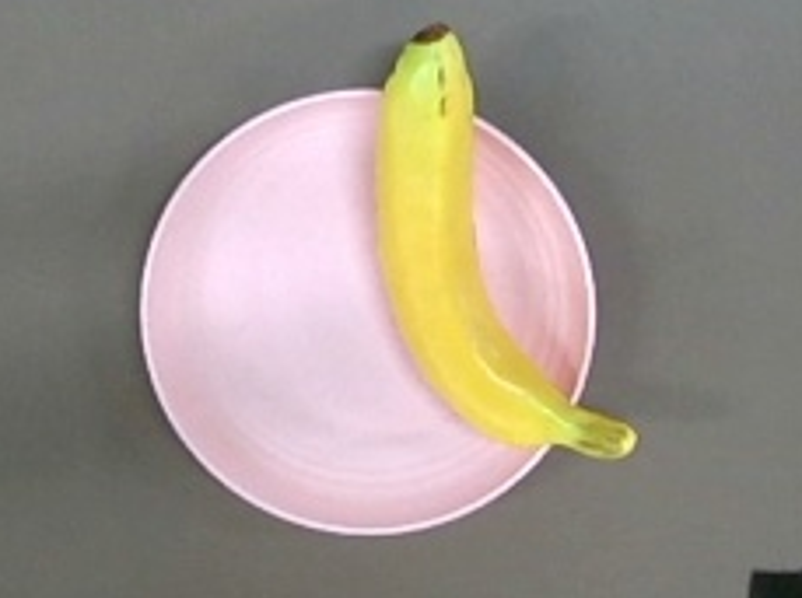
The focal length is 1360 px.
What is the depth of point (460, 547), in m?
0.622
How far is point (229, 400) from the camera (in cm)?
60.6
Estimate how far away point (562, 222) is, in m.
0.585
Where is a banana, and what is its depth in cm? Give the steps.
Position in the image: (453, 260)
Edge pixels: (386, 86), (546, 444)
Size in pixels = √((546 - 386)² + (444 - 86)²) = 392 px
Physical size ≈ 16.8 cm
Depth = focal length × physical size / size in pixels = 1360 × 16.8 / 392 = 58.3 cm
